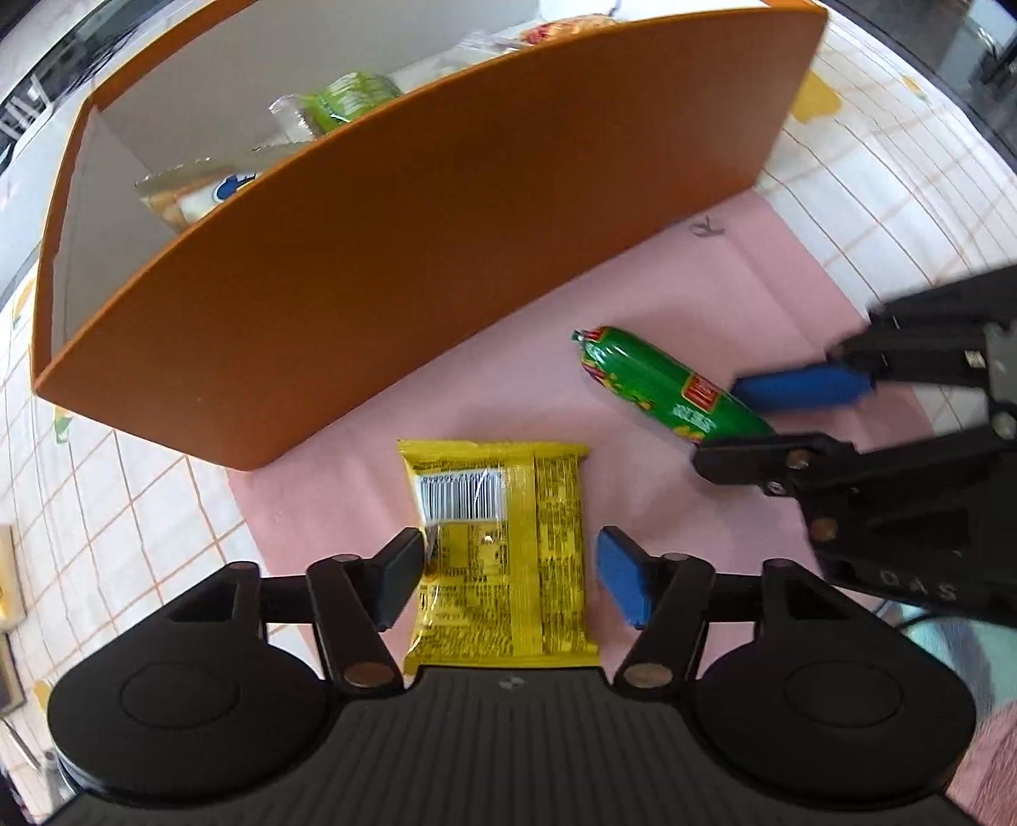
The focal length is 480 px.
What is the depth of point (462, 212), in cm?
11.8
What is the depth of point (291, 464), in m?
0.18
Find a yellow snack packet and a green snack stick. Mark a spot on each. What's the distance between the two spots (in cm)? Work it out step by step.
Yellow snack packet: at (503, 592), depth ≈ 14.3 cm
Green snack stick: at (641, 374), depth ≈ 15.4 cm
Offset in the image plane ≈ 8.3 cm
Depth offset = 15.4 − 14.3 = 1.1 cm
Straight-line distance = √(offset in the image plane² + depth offset²) = √(8.3² + 1.1²) = 8.4 cm
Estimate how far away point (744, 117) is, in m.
0.14
